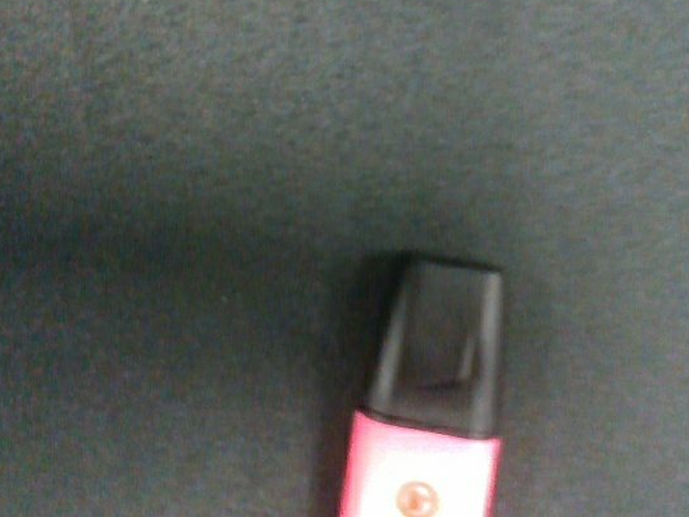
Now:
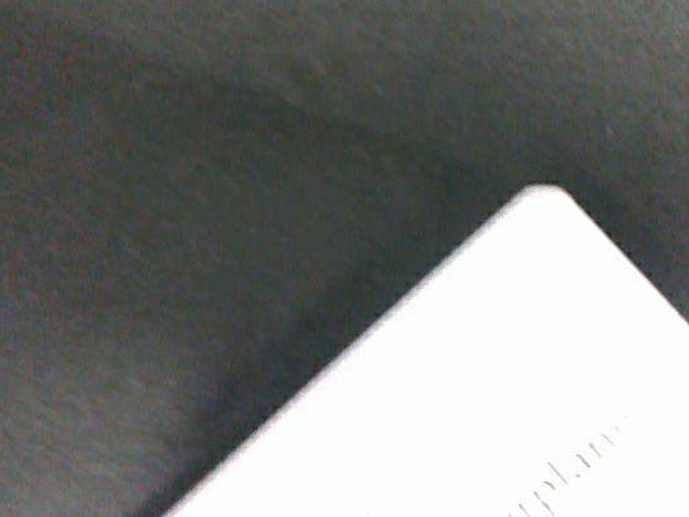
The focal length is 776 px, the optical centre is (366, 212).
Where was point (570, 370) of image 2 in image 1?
out of view
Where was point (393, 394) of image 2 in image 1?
out of view
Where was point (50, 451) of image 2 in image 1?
out of view
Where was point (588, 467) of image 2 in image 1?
out of view
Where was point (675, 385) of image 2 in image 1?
out of view
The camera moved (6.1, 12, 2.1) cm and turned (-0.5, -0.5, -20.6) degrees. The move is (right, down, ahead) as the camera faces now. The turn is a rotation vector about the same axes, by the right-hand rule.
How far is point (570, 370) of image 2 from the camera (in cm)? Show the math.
Same point in image 1: out of view, so can't triangulate
Estimated depth ≈ 12.2 cm
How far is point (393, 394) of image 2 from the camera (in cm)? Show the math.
Same point in image 1: out of view, so can't triangulate
Estimated depth ≈ 12.3 cm
